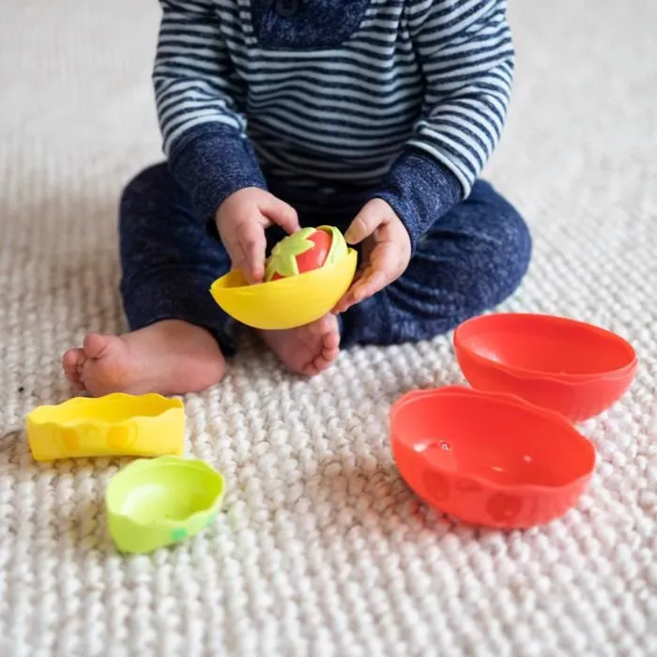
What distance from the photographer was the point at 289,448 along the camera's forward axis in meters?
0.65

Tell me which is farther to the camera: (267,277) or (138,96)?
(138,96)

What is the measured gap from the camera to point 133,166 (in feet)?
3.78

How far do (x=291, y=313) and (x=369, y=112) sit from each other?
10.5 inches

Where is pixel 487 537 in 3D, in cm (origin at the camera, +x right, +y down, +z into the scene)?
(10, 13, 56)

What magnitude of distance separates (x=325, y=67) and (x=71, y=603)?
49cm

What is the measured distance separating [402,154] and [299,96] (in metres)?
0.12

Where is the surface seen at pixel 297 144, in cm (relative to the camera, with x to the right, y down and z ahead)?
(-3, -17, 85)

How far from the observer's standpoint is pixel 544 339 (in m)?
0.74

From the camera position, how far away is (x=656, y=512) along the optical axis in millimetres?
590

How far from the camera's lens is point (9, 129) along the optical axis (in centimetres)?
122

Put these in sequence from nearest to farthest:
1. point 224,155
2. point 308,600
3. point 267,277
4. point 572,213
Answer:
1. point 308,600
2. point 267,277
3. point 224,155
4. point 572,213

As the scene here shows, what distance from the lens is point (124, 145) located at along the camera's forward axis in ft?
3.97

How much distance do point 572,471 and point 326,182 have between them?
1.31ft

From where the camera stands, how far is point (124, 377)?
69 cm

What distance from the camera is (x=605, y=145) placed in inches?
47.7

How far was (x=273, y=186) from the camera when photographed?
0.88 meters

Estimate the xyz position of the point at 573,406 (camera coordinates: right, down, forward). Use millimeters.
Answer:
(173, 55, 644)

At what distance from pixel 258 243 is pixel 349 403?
142mm

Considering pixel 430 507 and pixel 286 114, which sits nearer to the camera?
pixel 430 507

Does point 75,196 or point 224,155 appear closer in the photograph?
point 224,155

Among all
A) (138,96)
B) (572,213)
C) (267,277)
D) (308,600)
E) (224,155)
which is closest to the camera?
(308,600)

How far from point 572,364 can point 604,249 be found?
0.88 ft
